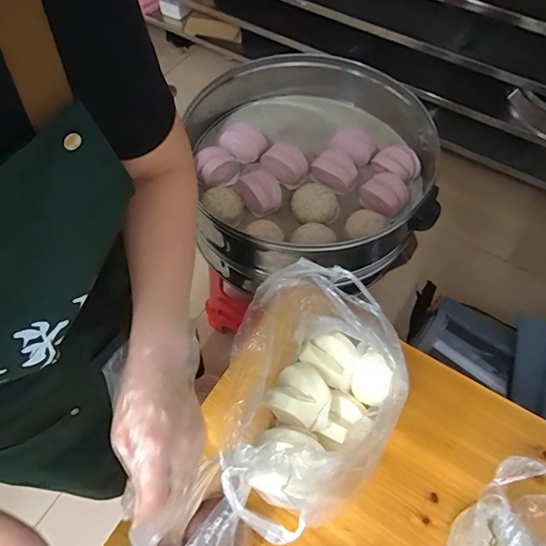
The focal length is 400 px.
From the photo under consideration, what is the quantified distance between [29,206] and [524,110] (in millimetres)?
1728

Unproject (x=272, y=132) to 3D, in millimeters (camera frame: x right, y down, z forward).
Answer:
(-2, -326, 936)

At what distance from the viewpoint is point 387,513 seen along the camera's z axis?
50.6cm

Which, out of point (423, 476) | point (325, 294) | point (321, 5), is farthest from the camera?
point (321, 5)

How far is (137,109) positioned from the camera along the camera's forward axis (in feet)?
1.116

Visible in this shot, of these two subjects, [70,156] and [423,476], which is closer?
[70,156]

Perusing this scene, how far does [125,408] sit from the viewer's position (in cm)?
34.5

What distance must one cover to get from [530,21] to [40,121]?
155.0 cm

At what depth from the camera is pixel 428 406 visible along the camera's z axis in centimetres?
56.8

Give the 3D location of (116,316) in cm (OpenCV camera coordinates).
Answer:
(-18.1, 5.0, 46.8)

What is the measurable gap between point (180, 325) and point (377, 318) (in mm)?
209

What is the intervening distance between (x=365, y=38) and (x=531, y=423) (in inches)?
64.91

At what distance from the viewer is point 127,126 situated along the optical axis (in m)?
0.347

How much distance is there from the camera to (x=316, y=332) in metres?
0.543

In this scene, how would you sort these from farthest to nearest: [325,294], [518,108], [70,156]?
[518,108] > [325,294] > [70,156]

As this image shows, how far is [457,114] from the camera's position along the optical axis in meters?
1.650

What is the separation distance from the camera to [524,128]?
152.7 centimetres

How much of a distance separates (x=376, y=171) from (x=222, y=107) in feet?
1.298

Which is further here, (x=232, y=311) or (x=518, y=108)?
(x=518, y=108)

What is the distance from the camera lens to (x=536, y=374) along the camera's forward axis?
39.34 inches

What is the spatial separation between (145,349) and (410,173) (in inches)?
26.66

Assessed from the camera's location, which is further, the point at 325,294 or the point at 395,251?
the point at 395,251

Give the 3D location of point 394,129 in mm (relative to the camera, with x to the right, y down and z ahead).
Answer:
(283, -336, 940)
